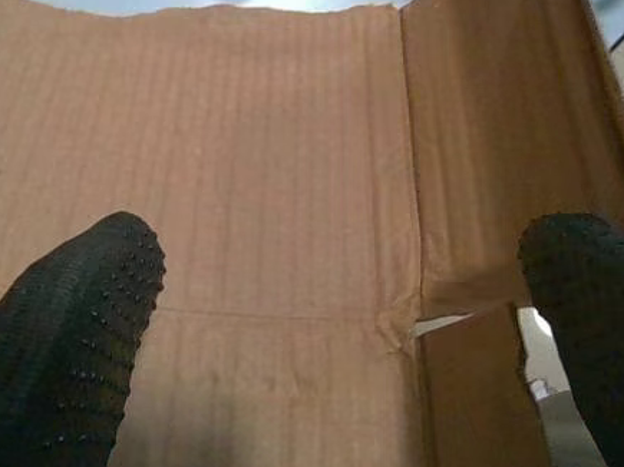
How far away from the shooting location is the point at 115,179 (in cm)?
13.5

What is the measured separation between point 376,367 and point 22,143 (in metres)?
0.095

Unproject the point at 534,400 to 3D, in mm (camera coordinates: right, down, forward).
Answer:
(36, 27, 99)

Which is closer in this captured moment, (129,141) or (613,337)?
(613,337)

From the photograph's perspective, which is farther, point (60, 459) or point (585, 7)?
point (585, 7)

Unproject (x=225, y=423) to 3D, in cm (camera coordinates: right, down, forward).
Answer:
(-1.7, 3.7, 11.6)

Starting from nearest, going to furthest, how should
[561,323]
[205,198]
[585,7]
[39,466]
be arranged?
[39,466]
[561,323]
[585,7]
[205,198]

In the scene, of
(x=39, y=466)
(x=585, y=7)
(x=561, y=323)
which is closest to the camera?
(x=39, y=466)

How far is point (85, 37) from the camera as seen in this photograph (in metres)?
0.152

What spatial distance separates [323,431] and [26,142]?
9.3 centimetres

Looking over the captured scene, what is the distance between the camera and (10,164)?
0.423 ft

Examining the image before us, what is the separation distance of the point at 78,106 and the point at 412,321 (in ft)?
0.314

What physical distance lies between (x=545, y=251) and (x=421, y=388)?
4.7cm

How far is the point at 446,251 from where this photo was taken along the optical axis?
5.24 inches

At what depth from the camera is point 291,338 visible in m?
0.127

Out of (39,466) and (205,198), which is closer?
(39,466)

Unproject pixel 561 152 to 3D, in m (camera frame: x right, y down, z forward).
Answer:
(0.049, -0.016, 0.115)

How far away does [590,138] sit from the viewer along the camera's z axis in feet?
0.359

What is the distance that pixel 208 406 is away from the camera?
4.60 inches

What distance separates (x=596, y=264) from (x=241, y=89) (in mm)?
103

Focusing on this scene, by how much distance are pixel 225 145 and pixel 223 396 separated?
0.061 m

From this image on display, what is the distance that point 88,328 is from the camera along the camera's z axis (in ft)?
0.238

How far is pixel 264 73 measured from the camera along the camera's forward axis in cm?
15.8
